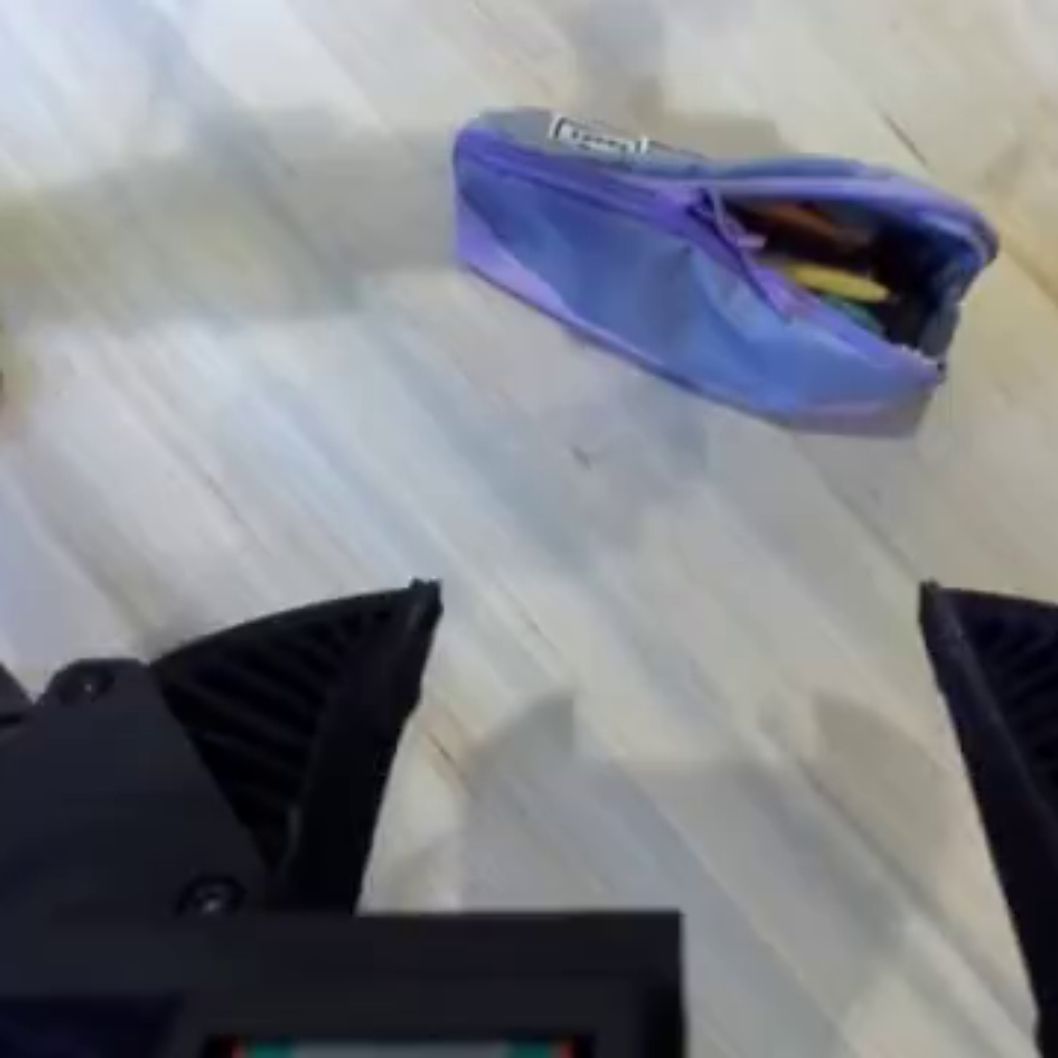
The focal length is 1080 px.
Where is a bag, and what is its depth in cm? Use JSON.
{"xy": [768, 277], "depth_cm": 40.3}
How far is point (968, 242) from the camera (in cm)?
40.9
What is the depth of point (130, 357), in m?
0.46
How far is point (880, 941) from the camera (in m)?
0.45
